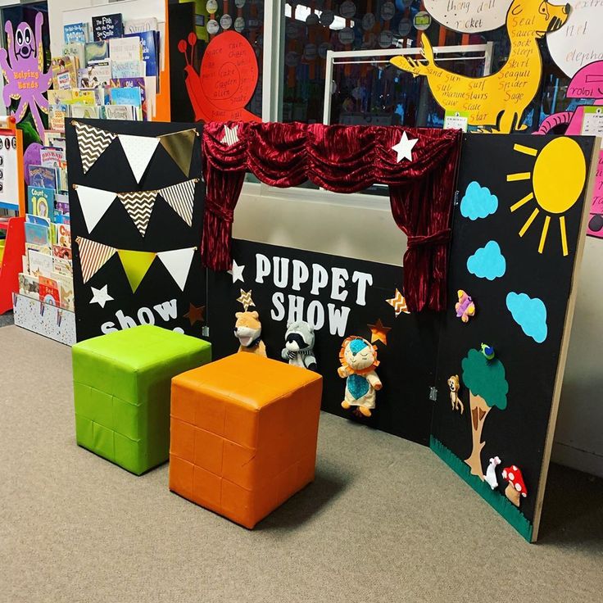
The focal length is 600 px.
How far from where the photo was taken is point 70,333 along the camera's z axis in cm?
393

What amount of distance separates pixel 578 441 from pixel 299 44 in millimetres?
2463

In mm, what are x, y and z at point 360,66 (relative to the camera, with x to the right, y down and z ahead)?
(302, -1195, 3072)

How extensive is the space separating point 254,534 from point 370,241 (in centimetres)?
154

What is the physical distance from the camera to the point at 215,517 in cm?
224

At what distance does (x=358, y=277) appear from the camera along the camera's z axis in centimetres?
284

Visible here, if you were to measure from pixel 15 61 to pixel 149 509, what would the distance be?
4.06 metres

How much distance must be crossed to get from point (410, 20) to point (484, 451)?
6.50 feet

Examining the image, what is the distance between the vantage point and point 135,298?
3.48 m

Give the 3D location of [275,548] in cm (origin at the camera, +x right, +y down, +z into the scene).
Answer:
(-9, 85, 208)

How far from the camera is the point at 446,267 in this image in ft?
8.36

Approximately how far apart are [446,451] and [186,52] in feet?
8.95

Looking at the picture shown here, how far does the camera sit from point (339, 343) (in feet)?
9.76

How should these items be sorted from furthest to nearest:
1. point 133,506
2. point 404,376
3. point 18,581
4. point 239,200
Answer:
point 239,200, point 404,376, point 133,506, point 18,581

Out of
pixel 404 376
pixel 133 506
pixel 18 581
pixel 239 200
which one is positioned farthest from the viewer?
pixel 239 200

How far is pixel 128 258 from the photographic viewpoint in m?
3.45

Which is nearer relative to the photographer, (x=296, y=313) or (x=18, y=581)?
(x=18, y=581)

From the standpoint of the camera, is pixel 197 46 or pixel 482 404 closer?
pixel 482 404

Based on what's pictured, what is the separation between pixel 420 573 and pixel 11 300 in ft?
12.1

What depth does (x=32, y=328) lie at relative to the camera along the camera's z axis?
13.7 feet

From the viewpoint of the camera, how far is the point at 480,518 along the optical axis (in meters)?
2.30

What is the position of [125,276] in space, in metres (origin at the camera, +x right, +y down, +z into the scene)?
(-1.01, -0.14, 3.48)
